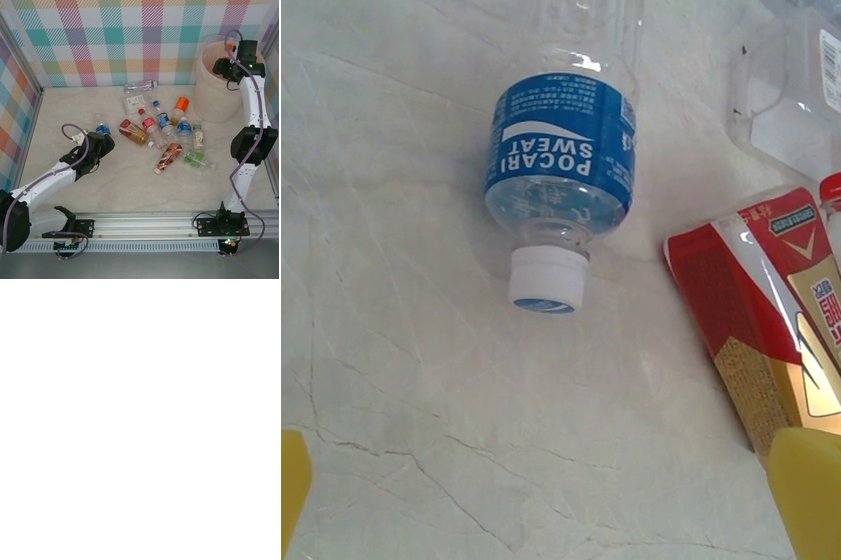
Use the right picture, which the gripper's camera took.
- Are your fingers closer to the blue label @ (563, 151) or the squashed red-and-gold bottle @ (776, 337)?
- the blue label
